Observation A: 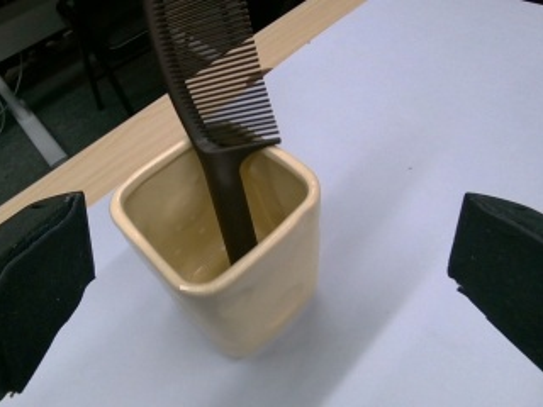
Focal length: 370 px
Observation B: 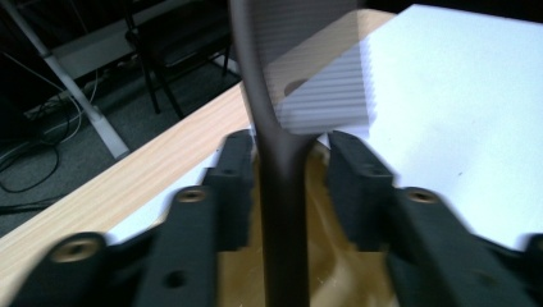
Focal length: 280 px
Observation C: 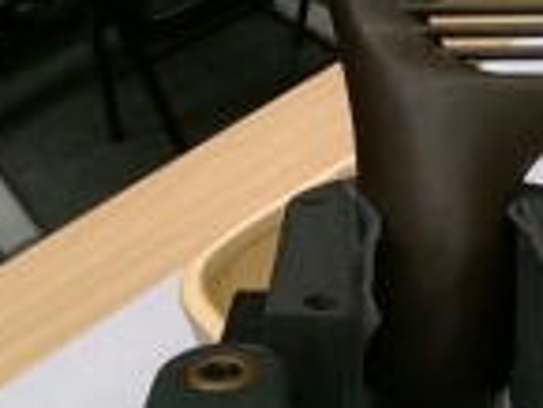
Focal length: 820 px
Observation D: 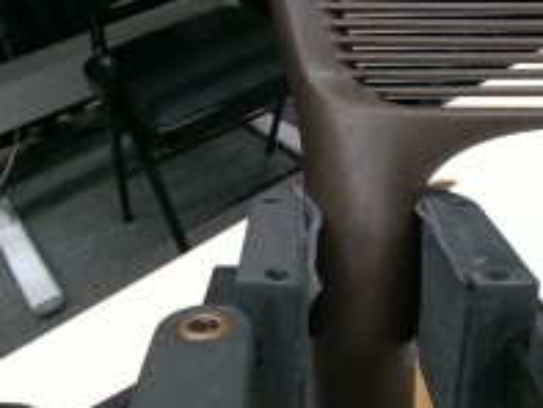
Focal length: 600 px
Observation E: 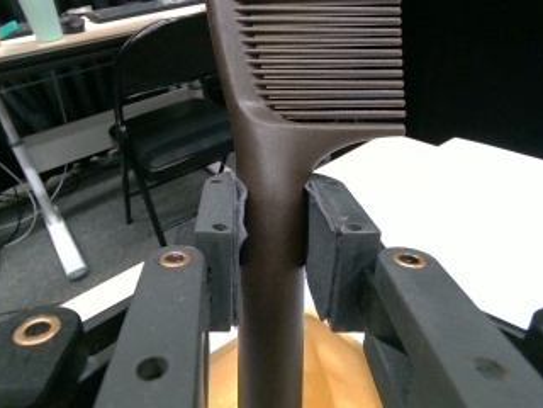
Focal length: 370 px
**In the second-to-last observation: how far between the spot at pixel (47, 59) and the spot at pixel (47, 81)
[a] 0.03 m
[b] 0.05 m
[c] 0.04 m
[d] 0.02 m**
b

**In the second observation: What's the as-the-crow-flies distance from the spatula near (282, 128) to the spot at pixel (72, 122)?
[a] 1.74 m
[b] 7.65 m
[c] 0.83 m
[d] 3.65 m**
a

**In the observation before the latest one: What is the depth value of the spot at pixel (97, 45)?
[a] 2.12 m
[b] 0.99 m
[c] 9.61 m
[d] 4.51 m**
b

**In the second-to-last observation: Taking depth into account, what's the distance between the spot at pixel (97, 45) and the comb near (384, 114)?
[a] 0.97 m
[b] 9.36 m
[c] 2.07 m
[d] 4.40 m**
a

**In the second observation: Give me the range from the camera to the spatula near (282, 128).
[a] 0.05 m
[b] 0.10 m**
b

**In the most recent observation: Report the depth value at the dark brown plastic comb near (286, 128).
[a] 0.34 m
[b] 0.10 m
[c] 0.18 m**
b

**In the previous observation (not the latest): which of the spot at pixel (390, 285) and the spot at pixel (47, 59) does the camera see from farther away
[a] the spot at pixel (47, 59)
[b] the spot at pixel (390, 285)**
a

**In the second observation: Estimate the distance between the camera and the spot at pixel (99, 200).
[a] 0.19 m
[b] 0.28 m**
b

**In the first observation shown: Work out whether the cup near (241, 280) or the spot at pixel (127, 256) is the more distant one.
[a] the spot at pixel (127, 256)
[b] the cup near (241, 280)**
a

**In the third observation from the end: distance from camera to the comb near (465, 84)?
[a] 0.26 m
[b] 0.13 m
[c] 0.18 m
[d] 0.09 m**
d

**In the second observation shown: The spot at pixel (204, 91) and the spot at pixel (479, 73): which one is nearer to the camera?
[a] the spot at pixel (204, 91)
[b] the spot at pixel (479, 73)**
b

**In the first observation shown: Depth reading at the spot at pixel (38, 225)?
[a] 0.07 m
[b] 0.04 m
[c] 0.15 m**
a

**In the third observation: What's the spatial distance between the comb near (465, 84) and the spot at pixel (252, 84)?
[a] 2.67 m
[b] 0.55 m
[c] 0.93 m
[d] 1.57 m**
d

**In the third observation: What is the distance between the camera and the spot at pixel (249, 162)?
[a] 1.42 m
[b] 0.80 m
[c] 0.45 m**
c

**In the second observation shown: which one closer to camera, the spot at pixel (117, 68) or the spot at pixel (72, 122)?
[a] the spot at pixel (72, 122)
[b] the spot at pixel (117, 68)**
a

